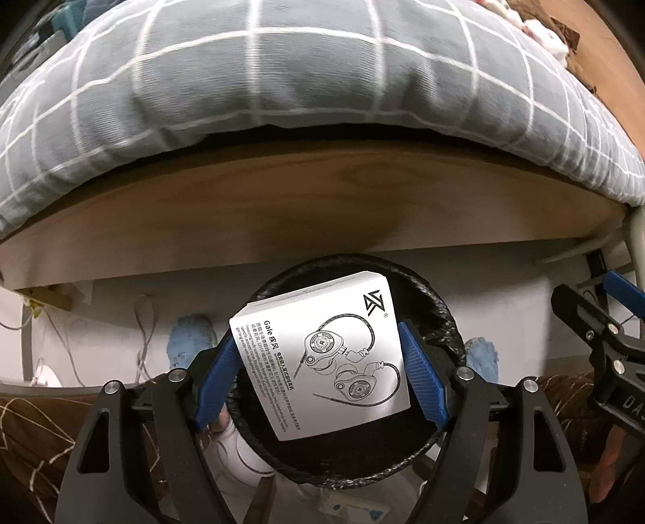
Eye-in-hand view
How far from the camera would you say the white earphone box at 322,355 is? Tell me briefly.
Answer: Its depth is about 0.099 meters.
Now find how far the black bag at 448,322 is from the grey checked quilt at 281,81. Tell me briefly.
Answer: Best guess: 0.288 meters.
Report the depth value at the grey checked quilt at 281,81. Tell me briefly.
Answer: The depth is 0.071 meters.
